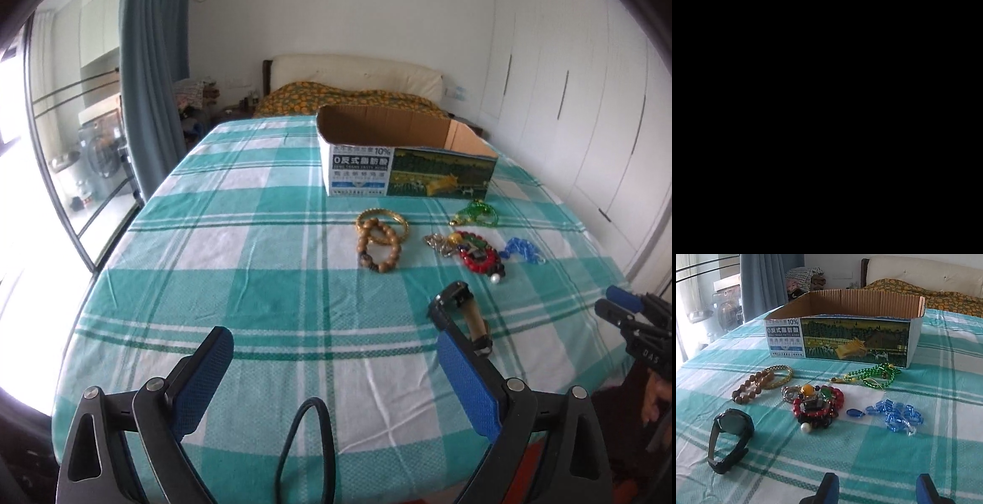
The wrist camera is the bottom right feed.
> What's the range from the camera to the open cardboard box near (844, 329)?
around 353 mm
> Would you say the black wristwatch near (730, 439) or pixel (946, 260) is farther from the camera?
pixel (946, 260)
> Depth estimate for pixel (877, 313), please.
around 508 mm
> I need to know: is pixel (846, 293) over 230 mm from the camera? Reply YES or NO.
YES
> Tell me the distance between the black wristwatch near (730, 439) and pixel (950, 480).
around 252 mm
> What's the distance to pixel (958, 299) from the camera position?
around 1846 mm
